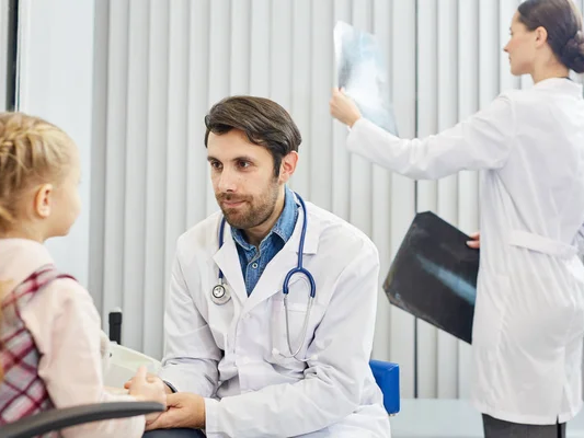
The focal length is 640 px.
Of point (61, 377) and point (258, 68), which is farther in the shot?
point (258, 68)

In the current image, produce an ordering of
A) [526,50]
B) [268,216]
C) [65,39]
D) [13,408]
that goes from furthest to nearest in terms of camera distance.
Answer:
[65,39]
[526,50]
[268,216]
[13,408]

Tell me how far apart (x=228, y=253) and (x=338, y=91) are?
812mm

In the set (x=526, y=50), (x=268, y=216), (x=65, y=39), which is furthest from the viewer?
(x=65, y=39)

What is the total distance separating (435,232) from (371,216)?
64cm

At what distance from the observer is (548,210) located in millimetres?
1632

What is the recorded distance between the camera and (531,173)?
1.64 metres

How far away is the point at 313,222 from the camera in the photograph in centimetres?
140

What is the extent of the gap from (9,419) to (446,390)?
192 centimetres

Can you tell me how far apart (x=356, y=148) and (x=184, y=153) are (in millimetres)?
891

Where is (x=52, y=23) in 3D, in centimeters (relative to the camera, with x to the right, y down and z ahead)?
(-80, -65, 213)

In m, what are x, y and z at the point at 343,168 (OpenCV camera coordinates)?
(0.20, -0.20, 2.48)

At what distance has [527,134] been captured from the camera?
1635 mm

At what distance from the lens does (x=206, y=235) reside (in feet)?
4.80

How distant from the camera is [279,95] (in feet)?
8.20

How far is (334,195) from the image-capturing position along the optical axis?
8.14ft

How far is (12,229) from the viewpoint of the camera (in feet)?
2.88

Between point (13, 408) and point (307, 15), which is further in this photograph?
point (307, 15)

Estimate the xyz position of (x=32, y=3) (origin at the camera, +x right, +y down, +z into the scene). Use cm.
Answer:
(-79, -65, 195)

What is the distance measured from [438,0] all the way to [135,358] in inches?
67.7

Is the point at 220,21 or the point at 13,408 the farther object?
the point at 220,21

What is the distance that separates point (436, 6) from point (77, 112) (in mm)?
1424

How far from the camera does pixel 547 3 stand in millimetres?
1706
